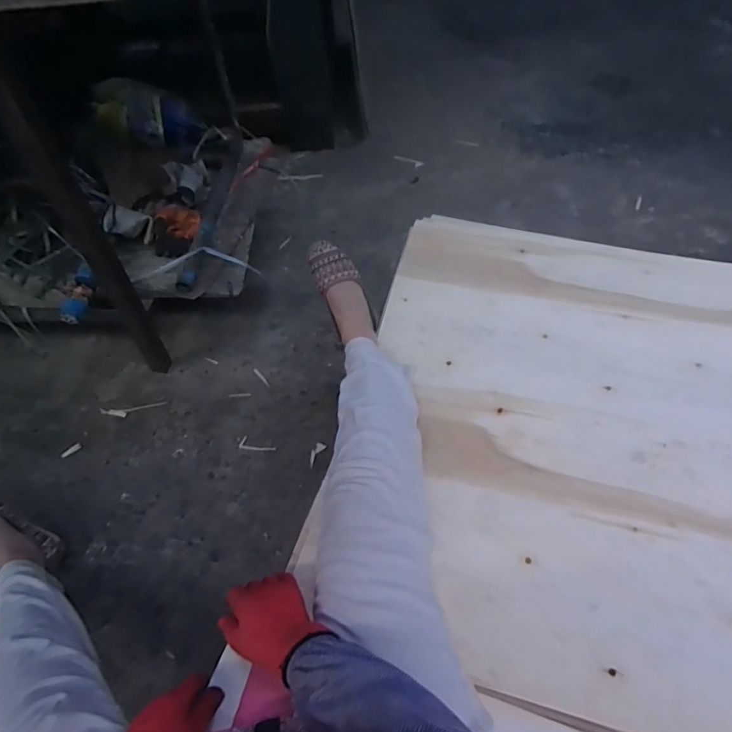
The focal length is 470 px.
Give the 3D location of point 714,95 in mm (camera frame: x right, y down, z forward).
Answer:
(1423, -1104, 1947)

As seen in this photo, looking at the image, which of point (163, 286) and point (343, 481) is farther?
point (163, 286)

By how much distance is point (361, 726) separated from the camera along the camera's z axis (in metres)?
0.36

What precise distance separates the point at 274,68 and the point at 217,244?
0.91m

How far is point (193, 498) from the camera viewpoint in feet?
3.30

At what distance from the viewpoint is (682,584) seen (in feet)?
1.96

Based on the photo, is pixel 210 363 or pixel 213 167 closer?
pixel 210 363

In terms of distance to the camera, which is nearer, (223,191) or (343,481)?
(343,481)

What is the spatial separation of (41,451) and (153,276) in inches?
19.11

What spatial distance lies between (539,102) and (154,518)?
2159mm

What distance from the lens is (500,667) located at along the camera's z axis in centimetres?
55.8

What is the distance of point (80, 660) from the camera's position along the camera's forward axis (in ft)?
2.14

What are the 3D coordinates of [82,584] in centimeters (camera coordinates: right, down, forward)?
(-55.4, 42.8, 89.3)

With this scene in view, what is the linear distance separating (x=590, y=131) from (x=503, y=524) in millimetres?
1762

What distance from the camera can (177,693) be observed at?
510 millimetres

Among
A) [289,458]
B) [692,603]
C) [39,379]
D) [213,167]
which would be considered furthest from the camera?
[213,167]

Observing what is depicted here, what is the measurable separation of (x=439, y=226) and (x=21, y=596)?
1.06m

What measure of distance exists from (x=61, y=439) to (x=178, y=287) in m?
0.46

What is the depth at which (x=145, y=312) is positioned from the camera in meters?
1.07

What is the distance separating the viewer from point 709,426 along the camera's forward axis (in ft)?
2.36

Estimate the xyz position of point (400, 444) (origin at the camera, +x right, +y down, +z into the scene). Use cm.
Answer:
(4.9, 11.4, 67.2)

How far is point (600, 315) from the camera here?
882 mm

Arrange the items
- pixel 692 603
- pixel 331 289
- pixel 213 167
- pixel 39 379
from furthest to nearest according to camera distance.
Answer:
1. pixel 213 167
2. pixel 39 379
3. pixel 331 289
4. pixel 692 603
